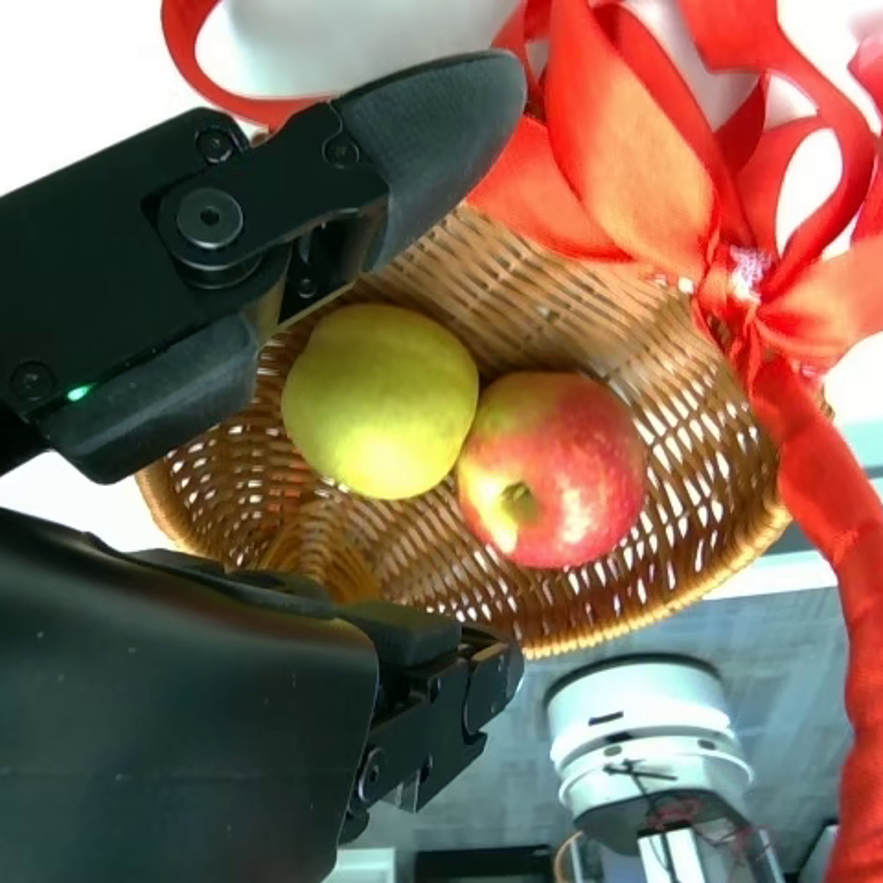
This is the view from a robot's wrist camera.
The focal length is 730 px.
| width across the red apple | 2.3 inches |
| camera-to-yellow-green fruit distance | 8.5 inches |
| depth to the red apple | 8.6 inches |
